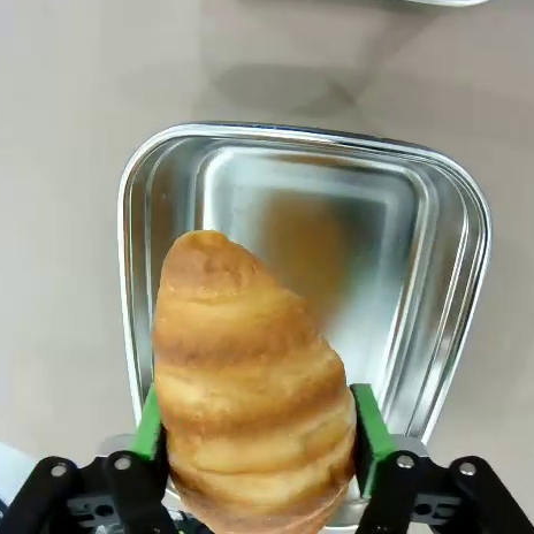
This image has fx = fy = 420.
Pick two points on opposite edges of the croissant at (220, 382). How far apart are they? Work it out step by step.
Actual size ≈ 5.1 cm
Edge pixels: (153, 382), (345, 382)
Apparent size = 345 − 153 = 192 px
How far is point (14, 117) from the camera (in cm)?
19.0
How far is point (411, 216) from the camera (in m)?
0.171
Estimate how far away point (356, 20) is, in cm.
14.7
